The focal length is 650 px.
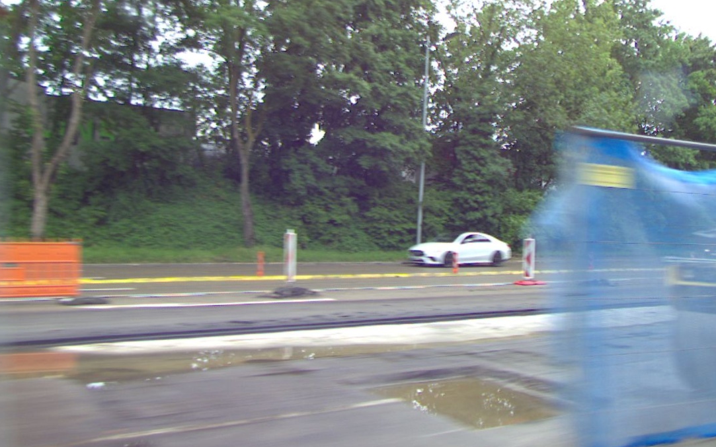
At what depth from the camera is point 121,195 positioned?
80.5 feet

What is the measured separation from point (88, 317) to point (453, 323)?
5675 mm

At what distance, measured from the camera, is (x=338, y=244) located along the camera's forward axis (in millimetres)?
28500

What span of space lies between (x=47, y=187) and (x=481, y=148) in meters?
19.6

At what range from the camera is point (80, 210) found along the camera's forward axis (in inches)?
903

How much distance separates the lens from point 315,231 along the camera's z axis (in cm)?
2836

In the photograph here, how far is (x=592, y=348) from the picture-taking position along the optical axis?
3.22 metres

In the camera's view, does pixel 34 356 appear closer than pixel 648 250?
No

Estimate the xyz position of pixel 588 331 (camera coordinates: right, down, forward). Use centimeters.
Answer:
(112, 51, 322)

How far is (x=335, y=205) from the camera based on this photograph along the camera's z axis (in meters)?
28.7

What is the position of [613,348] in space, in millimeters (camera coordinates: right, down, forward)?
(1281, 610, 3336)

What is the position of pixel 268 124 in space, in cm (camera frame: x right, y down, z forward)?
(-396, -419, 2865)

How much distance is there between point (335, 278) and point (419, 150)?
549 inches

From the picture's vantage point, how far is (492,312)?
39.2ft

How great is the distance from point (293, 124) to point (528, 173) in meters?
16.8

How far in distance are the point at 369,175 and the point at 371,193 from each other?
3568 millimetres

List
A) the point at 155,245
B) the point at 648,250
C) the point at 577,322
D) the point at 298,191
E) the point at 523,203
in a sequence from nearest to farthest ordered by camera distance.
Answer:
1. the point at 577,322
2. the point at 648,250
3. the point at 155,245
4. the point at 298,191
5. the point at 523,203

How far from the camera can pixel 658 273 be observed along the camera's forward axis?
11.9 feet

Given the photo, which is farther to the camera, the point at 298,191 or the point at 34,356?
the point at 298,191

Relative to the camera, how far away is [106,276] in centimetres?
1554

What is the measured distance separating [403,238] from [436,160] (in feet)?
23.2

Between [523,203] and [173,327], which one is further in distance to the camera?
[523,203]

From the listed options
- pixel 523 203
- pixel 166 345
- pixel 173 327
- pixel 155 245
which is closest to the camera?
pixel 166 345
